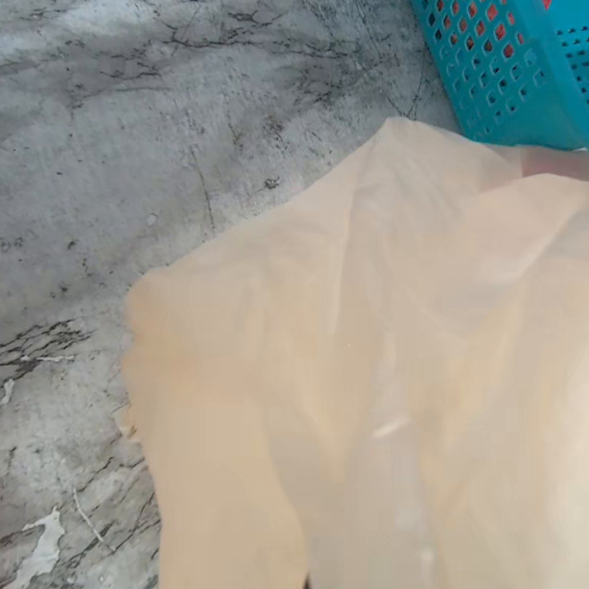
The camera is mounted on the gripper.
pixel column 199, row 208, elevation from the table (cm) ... 0.0
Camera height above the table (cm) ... 24.3
